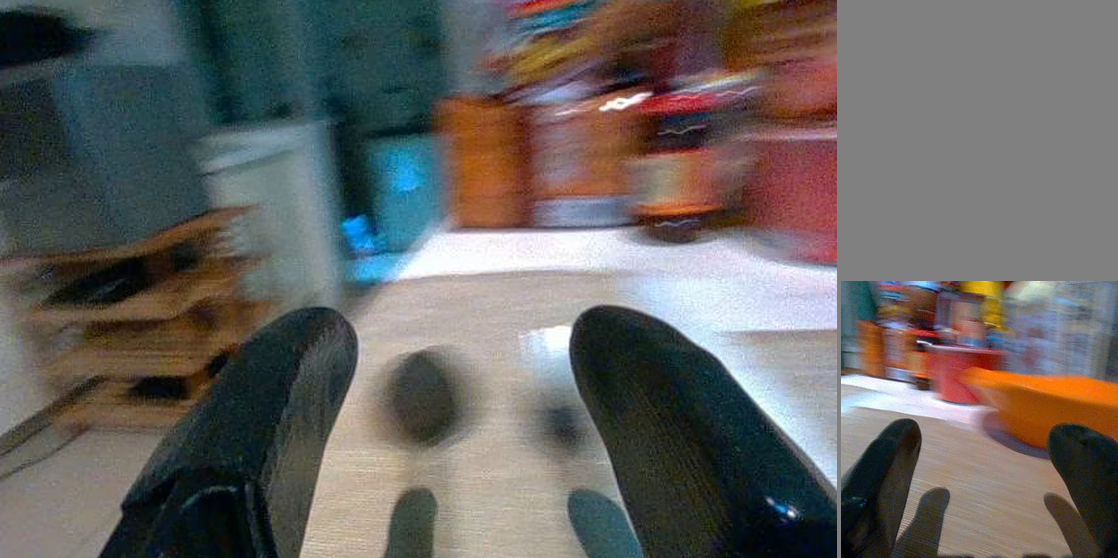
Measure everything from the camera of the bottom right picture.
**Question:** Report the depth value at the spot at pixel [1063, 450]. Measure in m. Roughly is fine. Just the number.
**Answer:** 0.09

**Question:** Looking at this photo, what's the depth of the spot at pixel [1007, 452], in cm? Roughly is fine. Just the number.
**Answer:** 20

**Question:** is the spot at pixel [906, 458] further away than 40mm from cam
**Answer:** Yep.

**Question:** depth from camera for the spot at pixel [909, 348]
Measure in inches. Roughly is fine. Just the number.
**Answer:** 17

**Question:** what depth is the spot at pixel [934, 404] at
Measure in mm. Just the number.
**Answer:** 332

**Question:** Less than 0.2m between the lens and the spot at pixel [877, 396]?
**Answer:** Nope.

